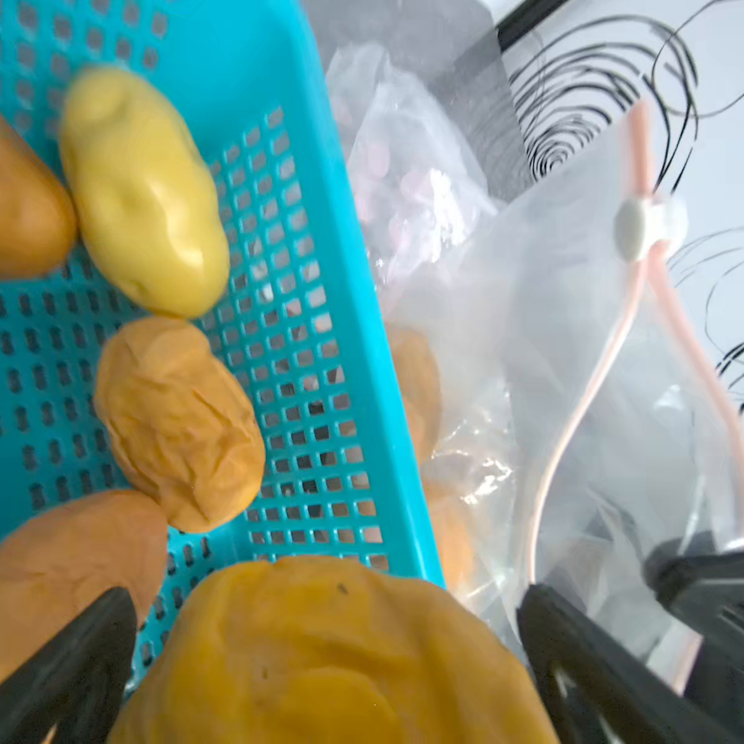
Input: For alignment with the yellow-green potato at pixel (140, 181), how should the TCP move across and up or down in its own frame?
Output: Aligning the claw with the yellow-green potato at pixel (140, 181) in the gripper's own frame takes 6.9 cm left and 7.8 cm up.
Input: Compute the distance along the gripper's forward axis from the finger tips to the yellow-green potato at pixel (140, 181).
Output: 10.8 cm from the fingertips.
